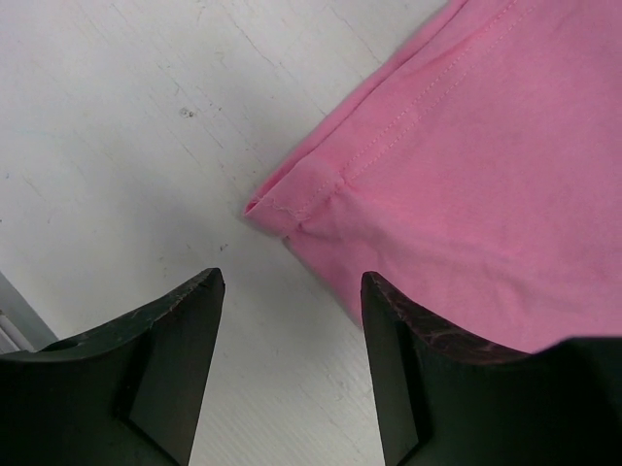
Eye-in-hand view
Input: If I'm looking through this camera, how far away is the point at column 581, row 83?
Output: 150mm.
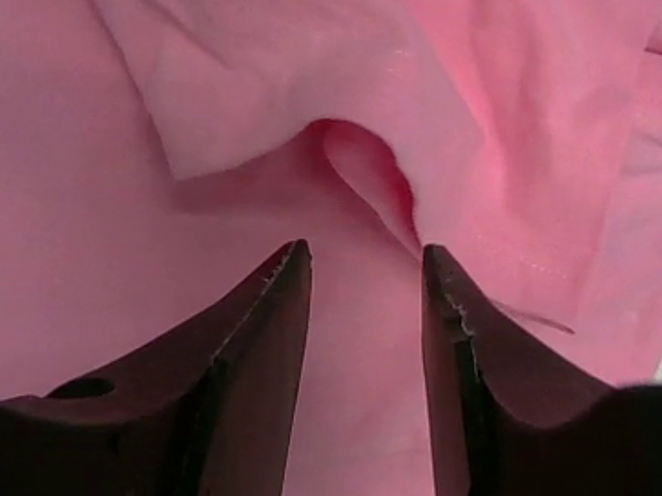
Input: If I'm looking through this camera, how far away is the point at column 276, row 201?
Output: 204mm.
